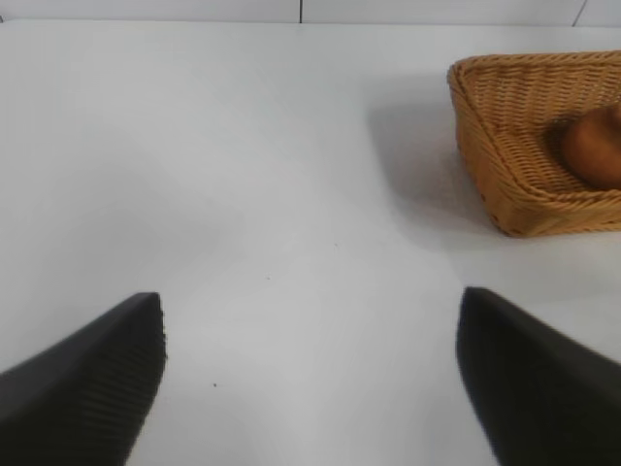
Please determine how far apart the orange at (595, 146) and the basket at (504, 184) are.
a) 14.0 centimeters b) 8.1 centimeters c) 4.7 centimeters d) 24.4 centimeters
a)
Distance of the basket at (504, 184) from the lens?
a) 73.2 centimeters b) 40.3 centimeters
b)
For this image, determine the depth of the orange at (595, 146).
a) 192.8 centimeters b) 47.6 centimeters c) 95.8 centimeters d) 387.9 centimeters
b)
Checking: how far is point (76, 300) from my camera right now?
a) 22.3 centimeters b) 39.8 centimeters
b)
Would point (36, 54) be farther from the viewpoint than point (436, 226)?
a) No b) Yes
b)
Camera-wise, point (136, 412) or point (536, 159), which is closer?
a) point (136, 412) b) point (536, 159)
a)
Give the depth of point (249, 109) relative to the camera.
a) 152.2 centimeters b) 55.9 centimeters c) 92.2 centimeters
b)
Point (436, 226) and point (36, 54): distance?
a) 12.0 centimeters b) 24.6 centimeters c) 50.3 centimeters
c)
